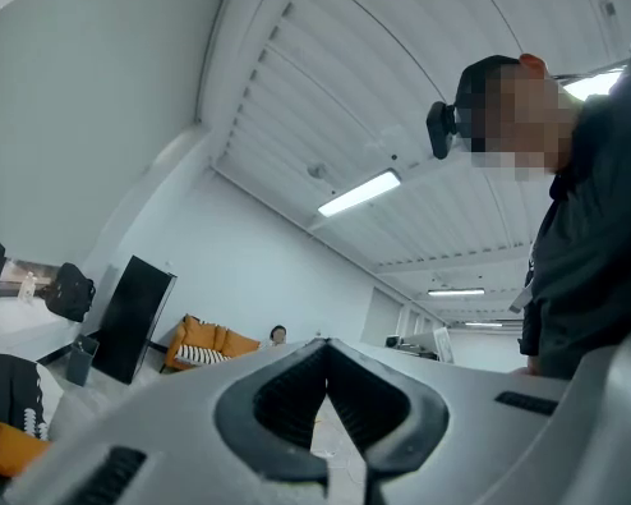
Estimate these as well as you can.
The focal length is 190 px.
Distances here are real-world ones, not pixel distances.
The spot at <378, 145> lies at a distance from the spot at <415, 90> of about 2 feet.
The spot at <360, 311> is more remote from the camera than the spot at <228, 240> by 4 feet.
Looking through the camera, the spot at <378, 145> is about 6 feet away.
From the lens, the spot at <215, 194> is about 9 feet away.
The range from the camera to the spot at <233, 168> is 9 feet.
